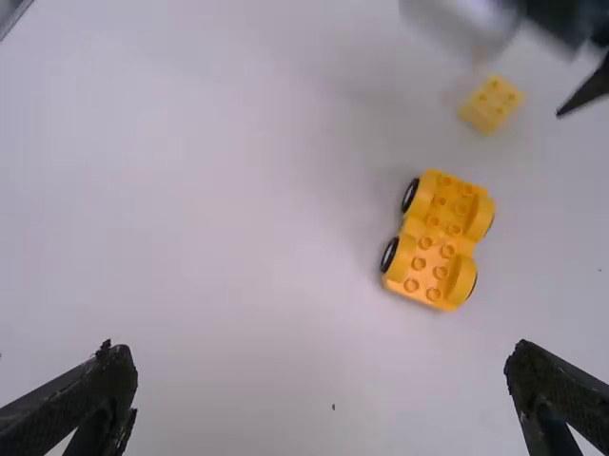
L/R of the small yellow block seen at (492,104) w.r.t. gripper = Right.
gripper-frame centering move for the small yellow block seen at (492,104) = 0.139 meters to the right, 0.035 meters up.
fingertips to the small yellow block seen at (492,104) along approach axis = 0.229 meters.
